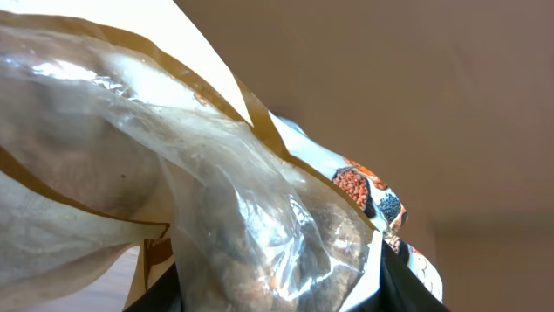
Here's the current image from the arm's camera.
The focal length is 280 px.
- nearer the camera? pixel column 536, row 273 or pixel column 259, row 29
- Of pixel column 536, row 273 and pixel column 259, row 29, the camera is closer to pixel column 259, row 29.
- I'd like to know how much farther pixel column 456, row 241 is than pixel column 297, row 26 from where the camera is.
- The difference in camera distance, pixel column 456, row 241 minus pixel column 297, row 26, is 56.4 cm.
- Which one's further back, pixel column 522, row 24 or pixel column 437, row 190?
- Of pixel column 522, row 24 and pixel column 437, row 190, the one sitting further away is pixel column 437, row 190.
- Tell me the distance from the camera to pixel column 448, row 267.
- The distance from the camera to pixel column 448, row 267 comes out to 105.9 cm.
